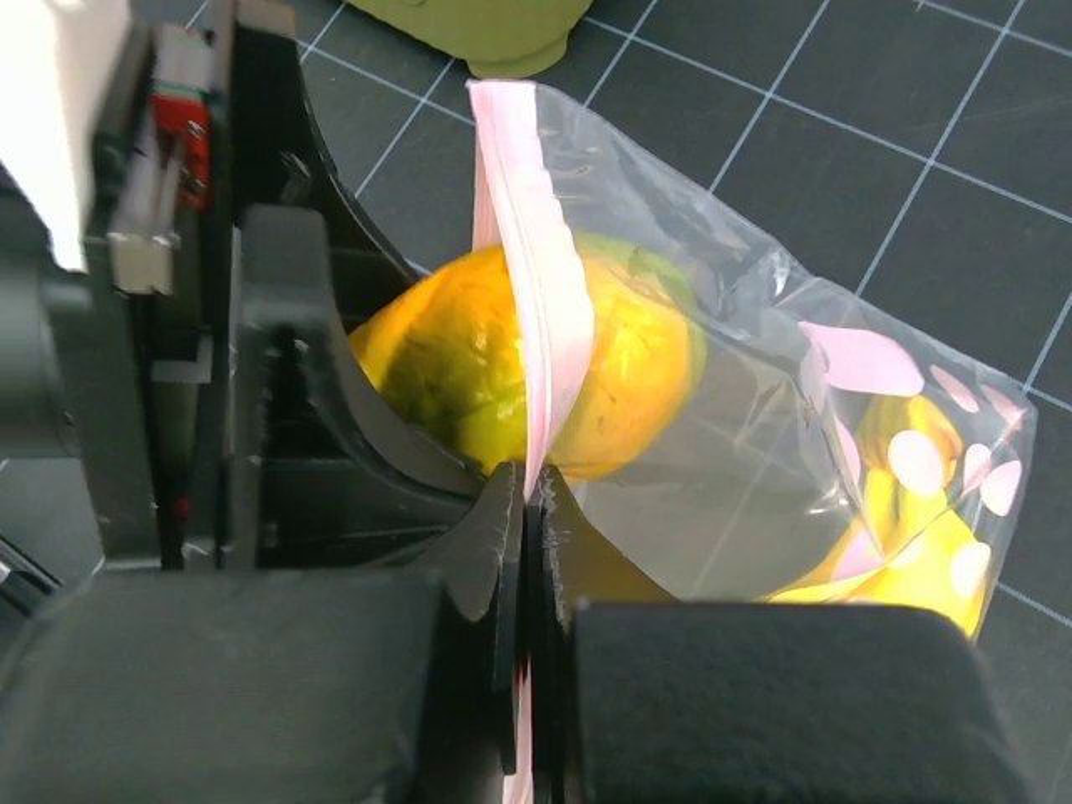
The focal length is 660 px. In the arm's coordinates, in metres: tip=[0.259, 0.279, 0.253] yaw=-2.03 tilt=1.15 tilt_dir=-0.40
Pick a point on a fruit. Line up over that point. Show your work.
Fruit: at (441, 350)
Spot straight below the gripper: (588, 544)
Offset right in the picture: about -0.018 m
Offset up in the picture: about 0.028 m
Picture right, in the arm's axes = (cos(yaw), sin(yaw)) = (cos(-2.03), sin(-2.03)) = (-0.443, -0.896)
Picture up, in the arm's axes = (-sin(yaw), cos(yaw)) = (0.896, -0.443)
Move = offset right * picture right + offset up * picture up = -0.018 * (-0.443, -0.896) + 0.028 * (0.896, -0.443) = (0.033, 0.004) m
Target = tip + move = (0.259, 0.279) + (0.033, 0.004) = (0.292, 0.283) m
Distance to move = sqrt(0.033^2 + 0.004^2) = 0.033 m
Lined up to begin with (within 0.02 m)? 0.033 >= 0.02, so no
